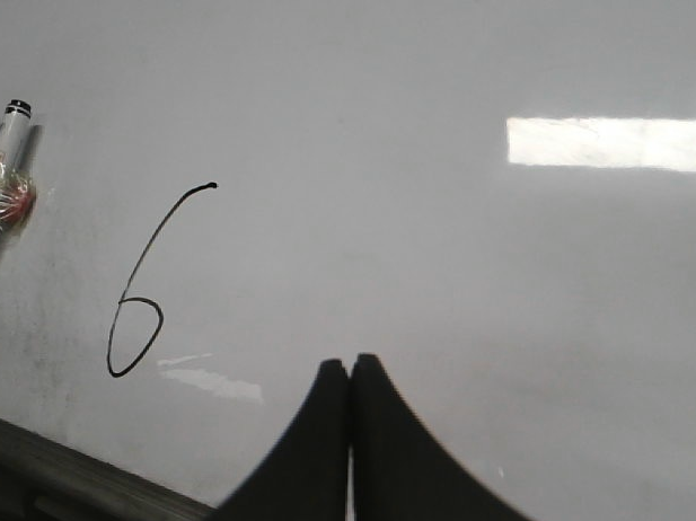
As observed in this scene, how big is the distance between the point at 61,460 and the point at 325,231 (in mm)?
191

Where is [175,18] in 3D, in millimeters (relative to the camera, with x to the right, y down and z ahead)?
(-125, -175, 400)

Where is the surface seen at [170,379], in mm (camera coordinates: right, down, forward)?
(-94, 63, 297)

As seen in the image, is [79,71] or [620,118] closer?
[620,118]

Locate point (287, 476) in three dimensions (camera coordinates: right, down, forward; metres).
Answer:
(-0.008, 0.028, 0.073)

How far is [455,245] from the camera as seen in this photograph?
256mm

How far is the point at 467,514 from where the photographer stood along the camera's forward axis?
0.063 meters

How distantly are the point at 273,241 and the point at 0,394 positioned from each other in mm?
201

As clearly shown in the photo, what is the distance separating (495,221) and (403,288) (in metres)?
0.052

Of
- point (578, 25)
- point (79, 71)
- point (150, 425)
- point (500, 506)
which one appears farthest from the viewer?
point (79, 71)

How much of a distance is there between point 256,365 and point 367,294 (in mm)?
67

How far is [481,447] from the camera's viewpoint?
22.7 centimetres

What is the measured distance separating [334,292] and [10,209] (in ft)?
0.813

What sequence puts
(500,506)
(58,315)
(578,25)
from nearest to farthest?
(500,506) → (578,25) → (58,315)

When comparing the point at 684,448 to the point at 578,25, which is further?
the point at 578,25

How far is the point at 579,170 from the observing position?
0.244m

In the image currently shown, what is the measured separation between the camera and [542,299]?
0.768 ft

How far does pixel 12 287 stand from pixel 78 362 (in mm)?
88

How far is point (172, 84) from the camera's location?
37.9cm

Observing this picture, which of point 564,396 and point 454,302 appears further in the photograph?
point 454,302

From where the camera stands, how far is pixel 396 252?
0.875ft

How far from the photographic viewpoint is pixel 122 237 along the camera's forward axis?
343 mm

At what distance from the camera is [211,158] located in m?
0.334
